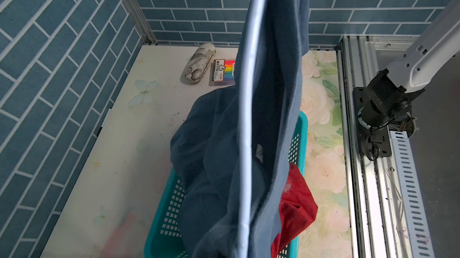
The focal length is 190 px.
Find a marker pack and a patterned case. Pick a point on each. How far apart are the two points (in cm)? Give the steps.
Marker pack: pixel (223, 69), depth ≈ 62.5 cm
Patterned case: pixel (199, 62), depth ≈ 61.1 cm
Gap across the image ≈ 7.8 cm
Depth gap = 62.5 - 61.1 = 1.4 cm
Distance = √(gap across the image² + depth gap²) = √(7.8² + 1.4²) = 7.9 cm
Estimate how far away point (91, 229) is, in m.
0.459
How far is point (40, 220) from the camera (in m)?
0.445
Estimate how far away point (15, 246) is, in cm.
40.2
